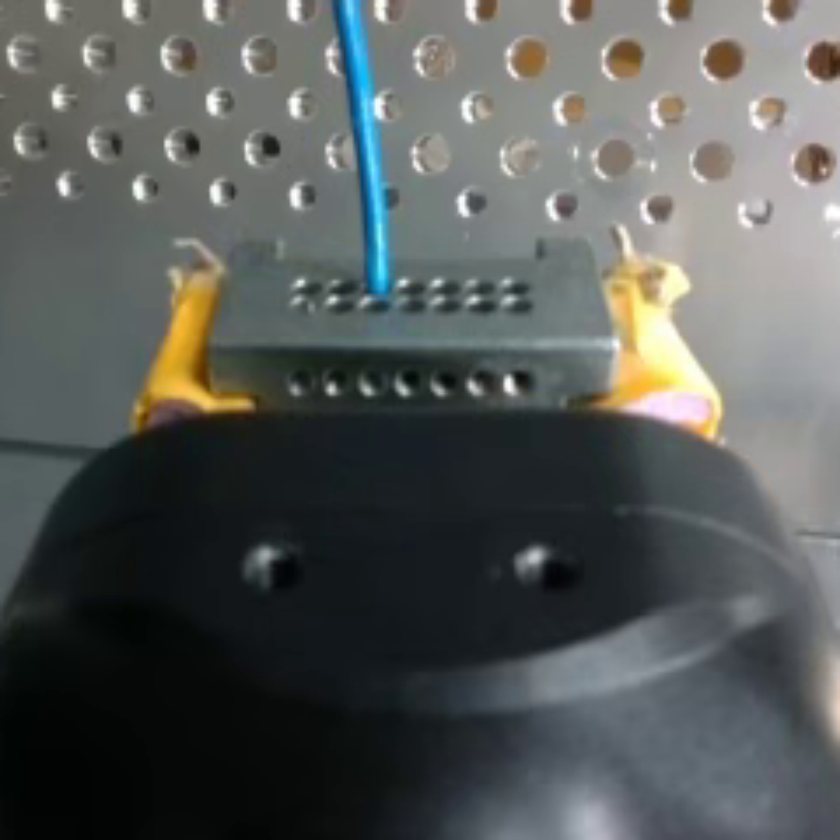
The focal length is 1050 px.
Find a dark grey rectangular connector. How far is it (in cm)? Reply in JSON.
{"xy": [491, 330], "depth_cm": 12.3}
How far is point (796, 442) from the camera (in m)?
0.233
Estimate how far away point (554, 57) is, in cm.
22.4
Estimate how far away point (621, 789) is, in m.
0.068
